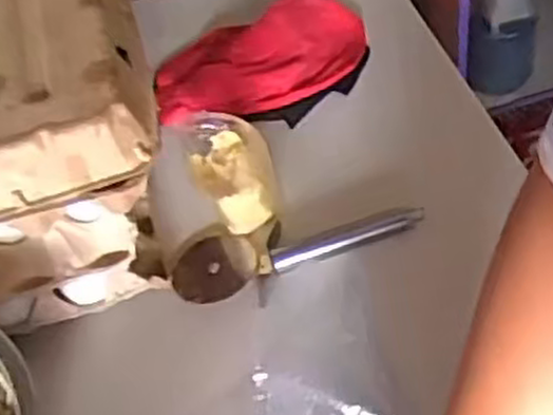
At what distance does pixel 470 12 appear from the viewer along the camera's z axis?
1.431 metres

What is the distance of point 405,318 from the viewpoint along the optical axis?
526 mm

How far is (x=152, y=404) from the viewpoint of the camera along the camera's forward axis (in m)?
0.512

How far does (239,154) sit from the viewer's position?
1.866 ft

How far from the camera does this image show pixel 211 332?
544 millimetres

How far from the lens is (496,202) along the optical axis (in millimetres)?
563

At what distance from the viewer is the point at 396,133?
24.86 inches

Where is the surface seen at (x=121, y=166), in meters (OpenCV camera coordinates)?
(-0.085, -0.023, 0.462)

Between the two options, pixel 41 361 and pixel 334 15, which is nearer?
pixel 41 361

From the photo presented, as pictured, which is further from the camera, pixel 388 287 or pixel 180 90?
pixel 180 90

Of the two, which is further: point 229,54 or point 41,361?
point 229,54

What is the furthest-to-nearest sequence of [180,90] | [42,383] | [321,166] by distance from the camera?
[180,90] → [321,166] → [42,383]

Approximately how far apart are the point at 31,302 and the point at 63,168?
0.122 meters

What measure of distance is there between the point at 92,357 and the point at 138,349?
2.9 cm

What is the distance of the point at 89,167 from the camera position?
1.502 ft

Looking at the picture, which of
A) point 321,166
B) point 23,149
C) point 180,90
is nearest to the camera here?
point 23,149

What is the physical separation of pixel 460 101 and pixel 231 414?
0.313 metres

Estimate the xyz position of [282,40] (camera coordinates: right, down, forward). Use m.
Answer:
(0.006, -0.142, 0.690)

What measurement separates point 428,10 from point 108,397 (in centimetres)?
121.1

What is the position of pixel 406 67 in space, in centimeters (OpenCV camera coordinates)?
(11.2, -12.0, 67.9)

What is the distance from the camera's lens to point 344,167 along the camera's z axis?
2.008ft

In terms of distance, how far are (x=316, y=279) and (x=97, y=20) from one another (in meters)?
0.214

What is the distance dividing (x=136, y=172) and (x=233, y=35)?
27.8cm
